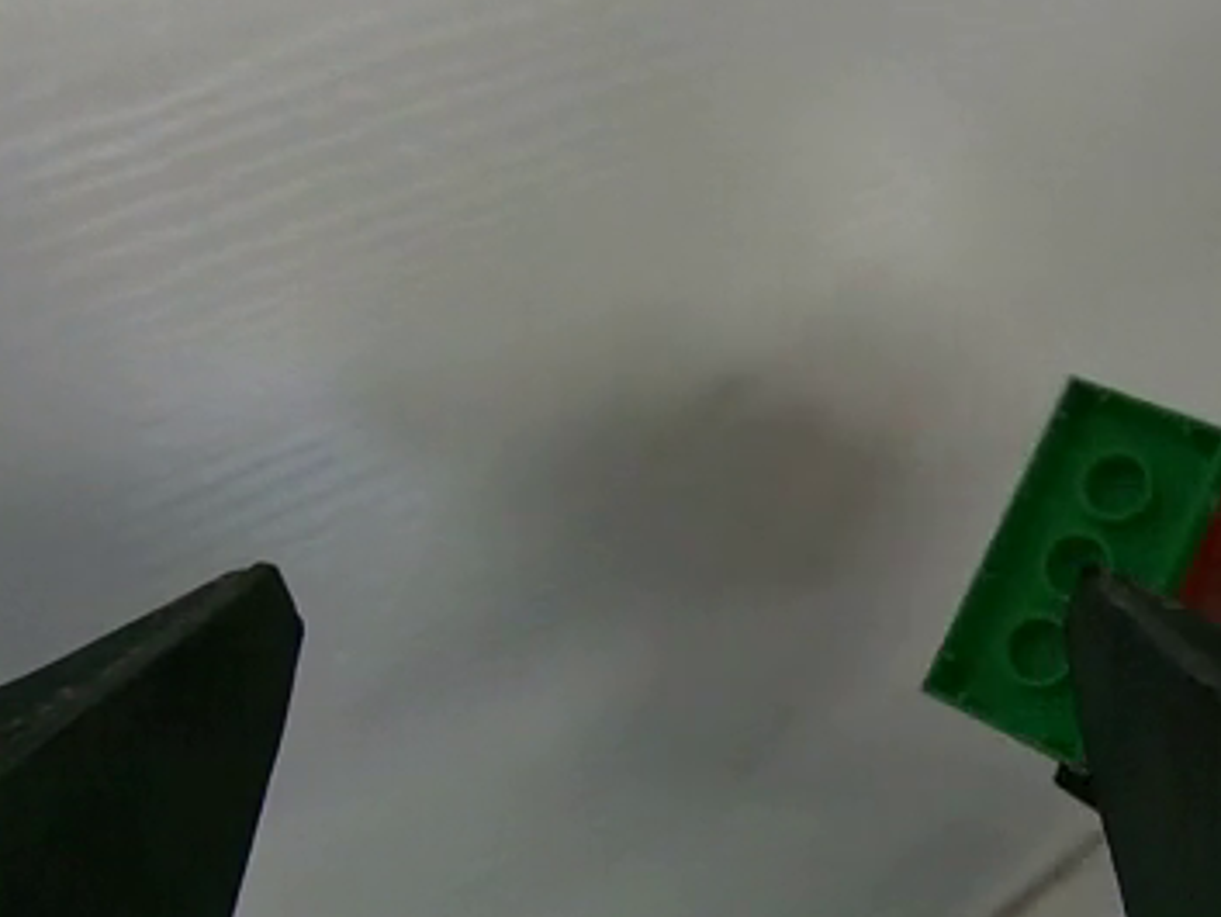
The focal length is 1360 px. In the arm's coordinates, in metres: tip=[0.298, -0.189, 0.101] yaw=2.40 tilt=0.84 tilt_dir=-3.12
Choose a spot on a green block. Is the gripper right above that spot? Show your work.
Green block: pixel (1118, 496)
Where the gripper would land: (315, 396)
Gap right in the picture ≈ 0.112 m
Gap up in the picture ≈ -0.023 m
Picture right, in the arm's axes = (cos(yaw), sin(yaw)) = (cos(2.40), sin(2.40)) = (-0.737, 0.675)
Picture up, in the arm's axes = (-sin(yaw), cos(yaw)) = (-0.675, -0.737)
Move = gap right × picture right + gap up × picture up = 0.112 × (-0.737, 0.675) + (-0.023) × (-0.675, -0.737) = (-0.067, 0.093) m
New position = tip + move = (0.298, -0.189) + (-0.067, 0.093) = (0.231, -0.096) m
Distance to move = √((-0.067)² + 0.093²) = 0.115 m
Lined up (within 0.02 m)? 0.115 ≥ 0.02, so no
